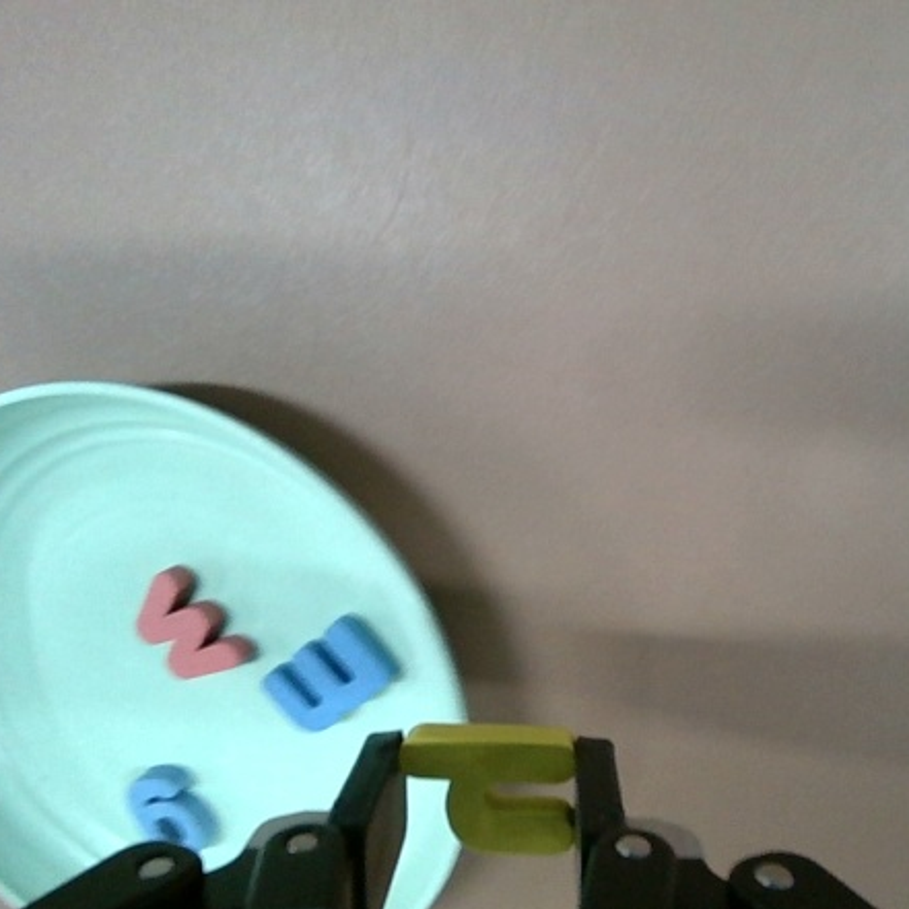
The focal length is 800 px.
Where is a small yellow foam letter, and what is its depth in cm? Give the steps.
Pixel: (491, 784)
Opposite edges: (487, 724), (487, 852)
Size in pixels = 852 − 724 = 128 px
True size ≈ 2.4 cm
Depth = focal length × true size ÷ size in pixels = 800 × 2.4 ÷ 128 = 15.0 cm
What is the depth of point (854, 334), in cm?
19.2
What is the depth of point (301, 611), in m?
0.239
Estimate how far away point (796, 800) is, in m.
0.230
